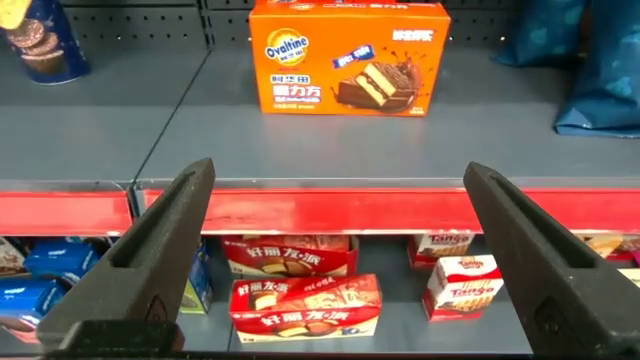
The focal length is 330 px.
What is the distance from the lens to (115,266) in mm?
77

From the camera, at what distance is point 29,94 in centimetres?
39.1

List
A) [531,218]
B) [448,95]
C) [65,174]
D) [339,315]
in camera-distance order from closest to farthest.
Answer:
[531,218] → [65,174] → [448,95] → [339,315]

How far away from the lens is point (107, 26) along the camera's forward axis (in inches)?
18.36

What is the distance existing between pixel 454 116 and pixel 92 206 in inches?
14.40

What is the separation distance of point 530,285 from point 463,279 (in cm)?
51.7

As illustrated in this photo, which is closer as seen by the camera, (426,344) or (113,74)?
(113,74)

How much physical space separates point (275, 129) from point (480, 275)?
43.0 centimetres

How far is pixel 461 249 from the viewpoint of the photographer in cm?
65.3

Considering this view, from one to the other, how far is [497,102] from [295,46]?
0.25m

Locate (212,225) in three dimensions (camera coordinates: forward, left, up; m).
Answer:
(0.286, 0.095, -0.041)

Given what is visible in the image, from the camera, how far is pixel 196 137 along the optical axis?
1.076ft

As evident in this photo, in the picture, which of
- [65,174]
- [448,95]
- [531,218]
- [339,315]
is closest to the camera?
[531,218]

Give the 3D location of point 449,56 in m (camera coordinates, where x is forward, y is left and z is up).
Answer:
(0.495, -0.188, 0.181)

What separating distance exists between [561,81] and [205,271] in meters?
0.65

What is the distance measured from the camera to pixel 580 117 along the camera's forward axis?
0.34m

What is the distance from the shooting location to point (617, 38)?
323mm

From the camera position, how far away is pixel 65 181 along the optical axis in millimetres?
280

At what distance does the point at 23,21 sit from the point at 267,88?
27.4 centimetres

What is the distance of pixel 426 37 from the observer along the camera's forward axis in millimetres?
310

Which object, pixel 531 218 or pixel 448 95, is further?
pixel 448 95

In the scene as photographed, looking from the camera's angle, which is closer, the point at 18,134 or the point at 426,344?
the point at 18,134

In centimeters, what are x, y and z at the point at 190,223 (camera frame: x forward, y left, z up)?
(9.9, 4.0, -1.4)
